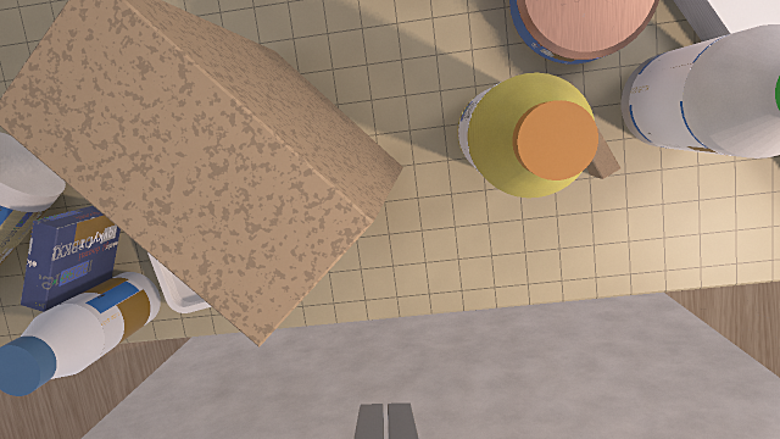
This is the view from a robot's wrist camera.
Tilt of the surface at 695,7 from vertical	0 degrees
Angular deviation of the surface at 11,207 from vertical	39 degrees
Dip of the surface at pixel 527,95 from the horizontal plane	64 degrees
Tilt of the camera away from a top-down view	11 degrees
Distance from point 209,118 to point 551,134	12.3 cm
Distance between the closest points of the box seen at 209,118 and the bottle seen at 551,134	4.1 cm
